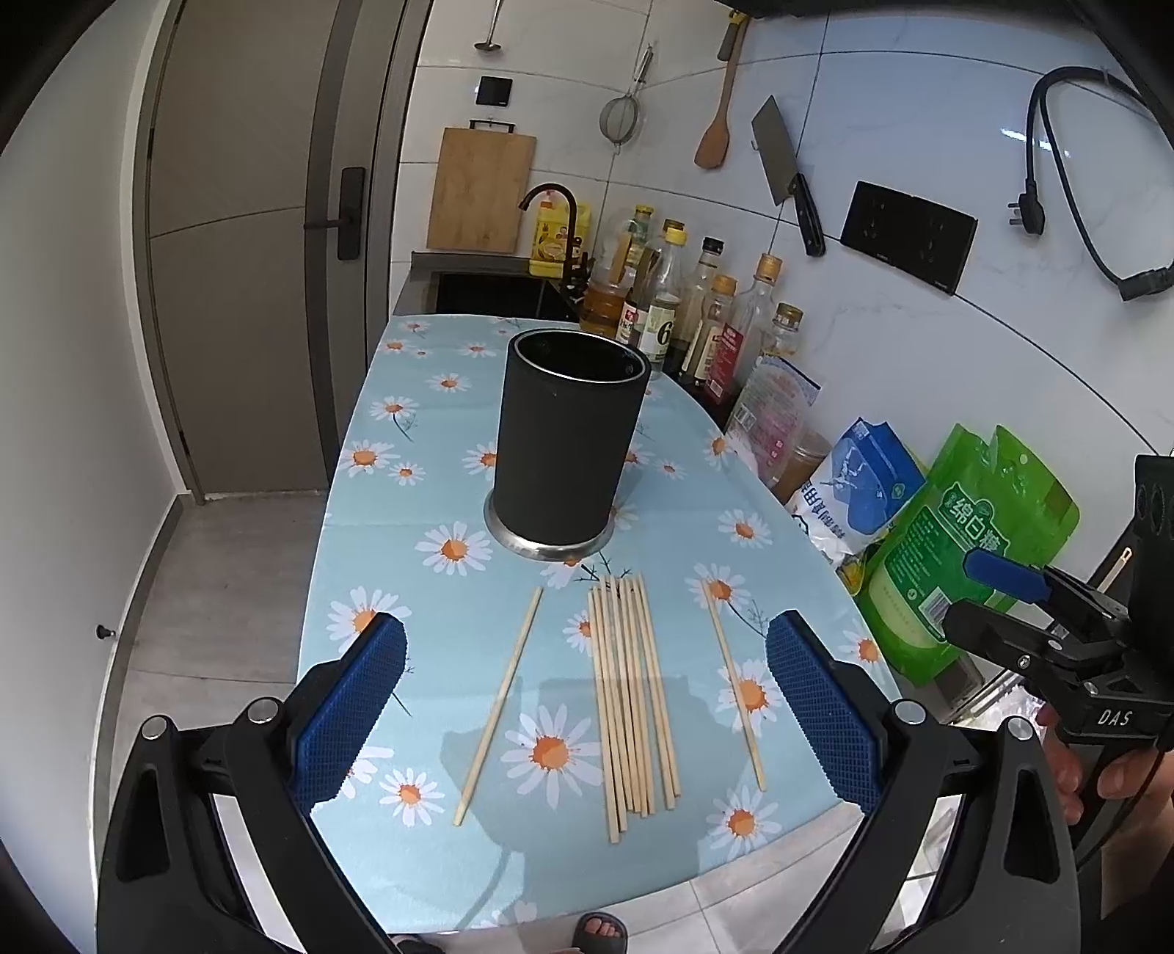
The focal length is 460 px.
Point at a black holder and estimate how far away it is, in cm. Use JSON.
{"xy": [569, 433], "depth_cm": 31.1}
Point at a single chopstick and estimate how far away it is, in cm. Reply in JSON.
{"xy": [500, 704], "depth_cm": 26.8}
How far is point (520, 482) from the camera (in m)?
0.35
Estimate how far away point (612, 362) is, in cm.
36.7
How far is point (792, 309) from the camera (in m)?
0.48
